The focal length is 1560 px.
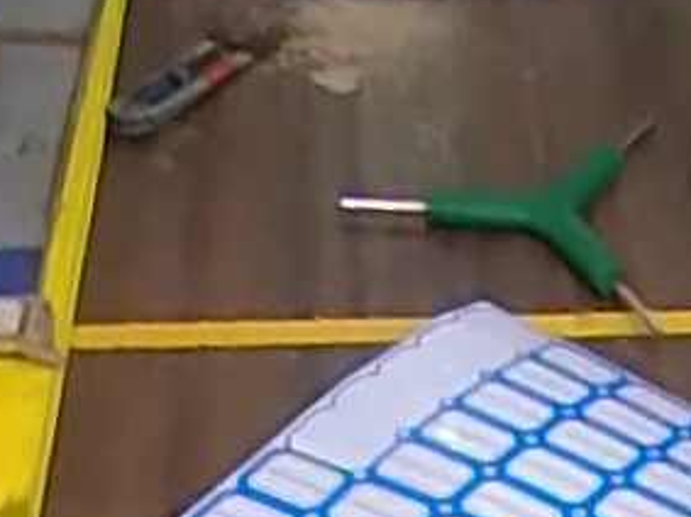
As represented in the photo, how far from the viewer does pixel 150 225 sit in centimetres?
53.9

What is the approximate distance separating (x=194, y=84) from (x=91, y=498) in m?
0.21

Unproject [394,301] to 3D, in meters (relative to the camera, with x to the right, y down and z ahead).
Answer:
(0.016, 0.014, 0.507)

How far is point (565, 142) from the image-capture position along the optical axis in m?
0.58

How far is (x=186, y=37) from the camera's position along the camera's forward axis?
629mm

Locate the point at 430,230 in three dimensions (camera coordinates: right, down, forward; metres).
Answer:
(0.029, -0.010, 0.535)

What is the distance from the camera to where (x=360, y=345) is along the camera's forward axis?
0.49m

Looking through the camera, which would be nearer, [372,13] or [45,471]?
[45,471]

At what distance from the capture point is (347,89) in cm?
61.8

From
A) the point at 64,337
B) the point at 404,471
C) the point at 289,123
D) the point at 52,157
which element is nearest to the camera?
the point at 404,471

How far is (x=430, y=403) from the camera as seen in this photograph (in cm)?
44.5

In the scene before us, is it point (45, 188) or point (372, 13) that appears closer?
point (45, 188)

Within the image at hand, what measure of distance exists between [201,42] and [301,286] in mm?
149

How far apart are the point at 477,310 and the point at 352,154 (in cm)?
11.2

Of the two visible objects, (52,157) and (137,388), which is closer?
(137,388)

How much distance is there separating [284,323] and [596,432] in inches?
4.33

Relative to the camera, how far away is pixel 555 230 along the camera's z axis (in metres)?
0.53

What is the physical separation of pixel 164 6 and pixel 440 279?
211 mm

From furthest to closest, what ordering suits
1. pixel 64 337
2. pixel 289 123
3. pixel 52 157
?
pixel 289 123 → pixel 52 157 → pixel 64 337

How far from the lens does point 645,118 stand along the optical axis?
1.944 feet

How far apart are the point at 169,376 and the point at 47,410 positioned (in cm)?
4.3

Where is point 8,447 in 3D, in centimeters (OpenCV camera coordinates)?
(-8.9, 5.1, 43.9)

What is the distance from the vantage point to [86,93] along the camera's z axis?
0.57m
